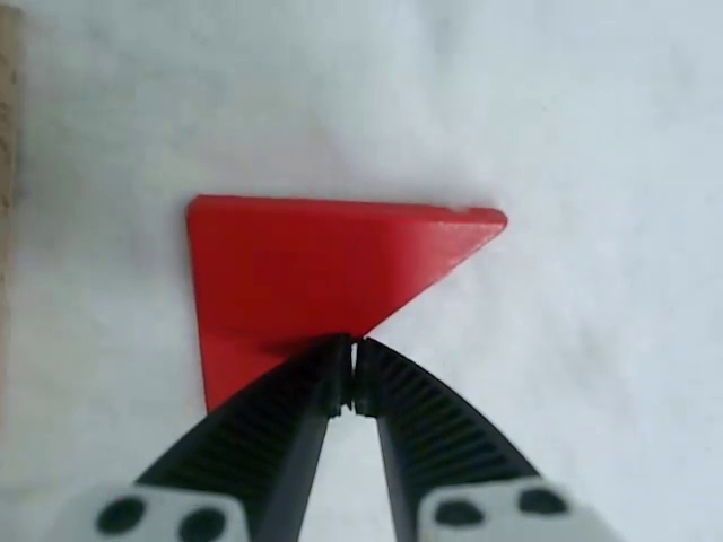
Is point x=275, y=459 nearer to the camera than point x=574, y=217, or the other way round?
a. point x=574, y=217
b. point x=275, y=459
=> b.
Is the camera closer to point x=351, y=121 than to point x=81, y=343?
a. No
b. Yes
=> b.
How far does point x=574, y=217 sit from point x=351, y=121?
a. 0.112 m
b. 0.053 m
=> b.
What's the camera's distance to point x=298, y=314?
a. 0.264 m
b. 0.122 m
=> b.
Quick one: depth of point x=36, y=33?
a. 0.100 m
b. 0.057 m
c. 0.032 m
=> a.
Between point x=298, y=314 and point x=81, y=343, how far is it?
a. 0.057 m
b. 0.091 m
c. 0.145 m
=> a.
camera to point x=391, y=377 distance pls
a. 0.109 m
b. 0.168 m
c. 0.046 m
d. 0.070 m
=> a.
